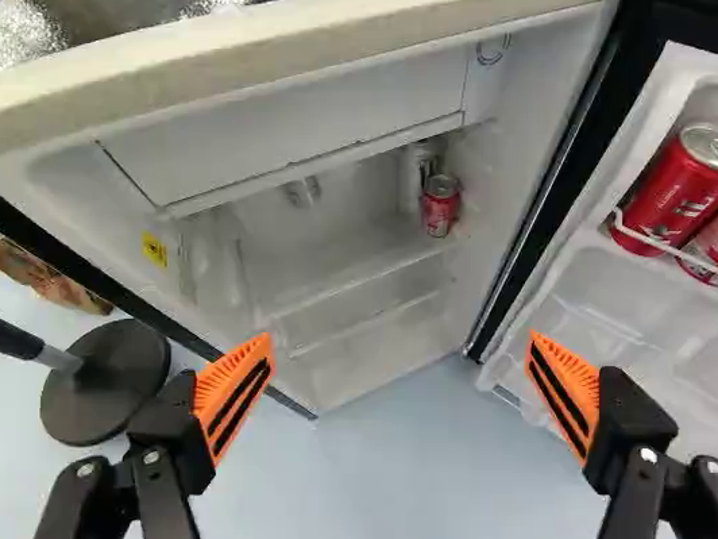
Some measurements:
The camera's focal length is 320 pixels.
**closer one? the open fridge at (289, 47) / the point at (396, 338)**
the open fridge at (289, 47)

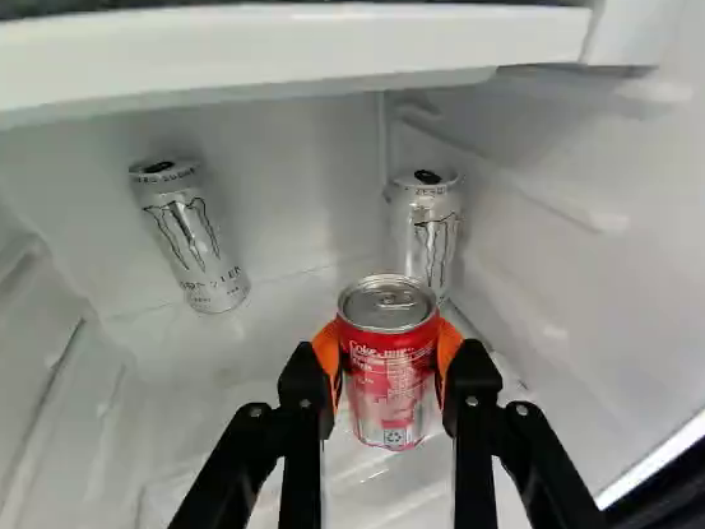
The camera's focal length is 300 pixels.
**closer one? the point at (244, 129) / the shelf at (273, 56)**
the shelf at (273, 56)

